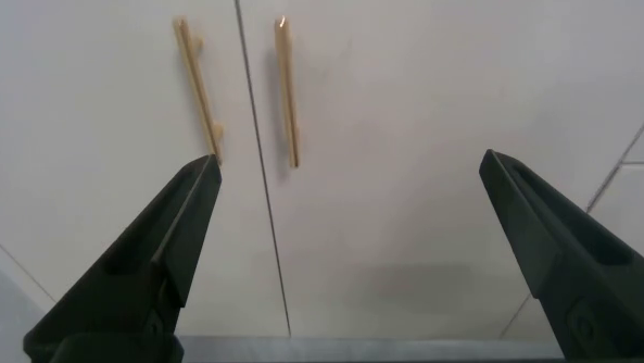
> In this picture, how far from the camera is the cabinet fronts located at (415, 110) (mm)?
338mm.
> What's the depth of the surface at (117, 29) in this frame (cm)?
29.4cm.
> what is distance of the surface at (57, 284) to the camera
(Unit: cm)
58.6cm.
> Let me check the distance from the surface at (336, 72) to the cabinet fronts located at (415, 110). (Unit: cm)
8.5cm.
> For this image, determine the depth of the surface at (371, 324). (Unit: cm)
66.9cm.
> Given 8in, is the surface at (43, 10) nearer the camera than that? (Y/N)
N.
